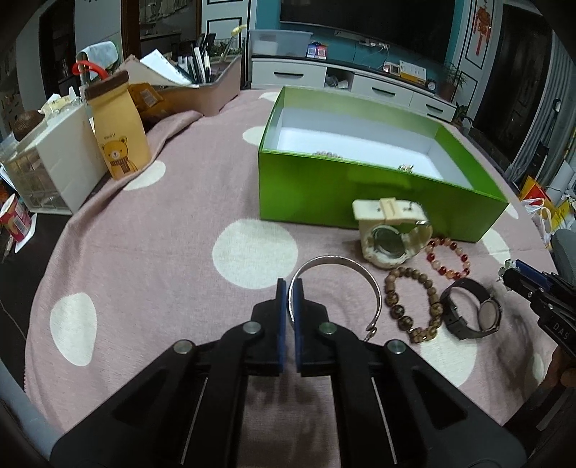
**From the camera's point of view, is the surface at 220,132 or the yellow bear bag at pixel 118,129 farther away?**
the surface at 220,132

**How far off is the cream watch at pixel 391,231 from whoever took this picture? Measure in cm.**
18.6 centimetres

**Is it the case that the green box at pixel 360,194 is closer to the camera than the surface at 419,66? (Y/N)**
Y

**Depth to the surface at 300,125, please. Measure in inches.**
12.8 inches

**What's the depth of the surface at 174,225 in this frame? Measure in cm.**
19.1 centimetres

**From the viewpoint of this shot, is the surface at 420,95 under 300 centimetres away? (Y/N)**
Y

